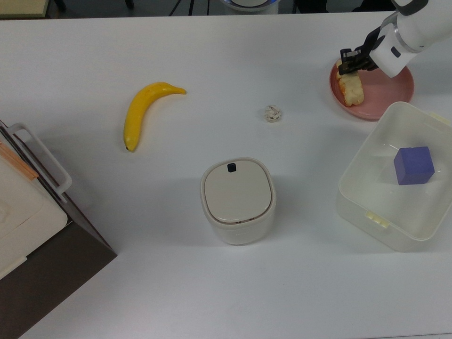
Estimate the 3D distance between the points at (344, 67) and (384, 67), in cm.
15.5
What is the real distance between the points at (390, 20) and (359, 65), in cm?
14.1
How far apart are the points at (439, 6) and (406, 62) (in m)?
0.123
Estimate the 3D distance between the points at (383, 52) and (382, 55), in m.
0.007
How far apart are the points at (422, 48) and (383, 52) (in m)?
0.071
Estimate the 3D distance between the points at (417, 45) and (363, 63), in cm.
14.7
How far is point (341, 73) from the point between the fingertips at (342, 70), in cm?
1.4
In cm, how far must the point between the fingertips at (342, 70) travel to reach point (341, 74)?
1.5
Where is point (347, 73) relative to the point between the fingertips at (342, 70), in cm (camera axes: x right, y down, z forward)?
1.0, 0.8, -1.1
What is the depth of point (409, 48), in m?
0.760
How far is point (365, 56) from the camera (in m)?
0.861
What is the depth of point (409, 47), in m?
0.758
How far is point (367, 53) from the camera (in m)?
0.839
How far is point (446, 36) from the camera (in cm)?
71.2
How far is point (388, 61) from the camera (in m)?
0.760
